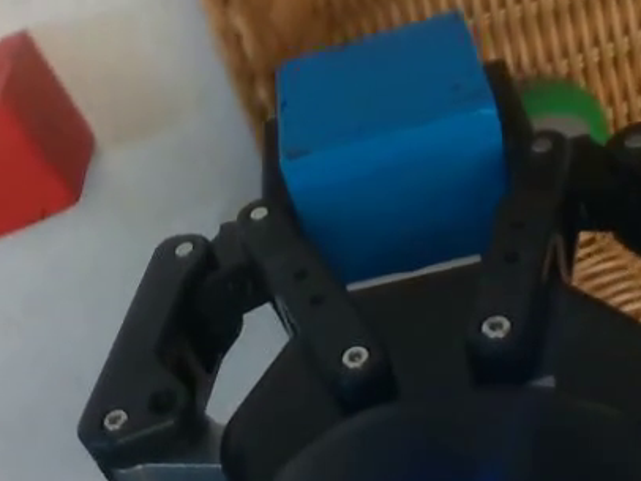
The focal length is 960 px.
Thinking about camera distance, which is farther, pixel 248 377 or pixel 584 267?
pixel 248 377

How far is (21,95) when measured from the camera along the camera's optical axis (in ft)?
1.05

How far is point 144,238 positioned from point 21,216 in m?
0.08

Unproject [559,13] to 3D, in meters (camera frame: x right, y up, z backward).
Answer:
(0.083, 0.079, -0.344)

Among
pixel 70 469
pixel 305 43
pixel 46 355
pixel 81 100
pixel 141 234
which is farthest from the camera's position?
pixel 70 469

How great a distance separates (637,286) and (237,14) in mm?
209

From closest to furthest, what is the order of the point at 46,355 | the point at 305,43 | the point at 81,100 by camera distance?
the point at 305,43 → the point at 81,100 → the point at 46,355

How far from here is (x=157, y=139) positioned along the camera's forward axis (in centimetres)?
37.7

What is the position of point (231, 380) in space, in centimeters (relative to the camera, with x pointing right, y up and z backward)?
(-4.3, -6.8, -45.9)

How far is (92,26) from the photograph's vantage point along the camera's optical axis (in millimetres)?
346

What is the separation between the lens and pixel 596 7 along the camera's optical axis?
344 millimetres

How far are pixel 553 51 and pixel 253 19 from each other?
123 millimetres

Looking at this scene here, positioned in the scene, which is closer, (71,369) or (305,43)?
(305,43)

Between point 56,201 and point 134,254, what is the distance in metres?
0.08

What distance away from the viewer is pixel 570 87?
333 mm

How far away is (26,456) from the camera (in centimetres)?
48.1

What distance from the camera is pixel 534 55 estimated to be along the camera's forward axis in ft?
1.15

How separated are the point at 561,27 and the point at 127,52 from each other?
0.16m

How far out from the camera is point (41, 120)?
12.97 inches

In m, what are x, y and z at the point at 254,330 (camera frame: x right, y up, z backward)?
(-0.030, -0.042, -0.440)

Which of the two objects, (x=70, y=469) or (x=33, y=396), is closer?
(x=33, y=396)

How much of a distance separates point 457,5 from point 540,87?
41mm

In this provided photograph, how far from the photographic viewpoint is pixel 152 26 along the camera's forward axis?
348mm
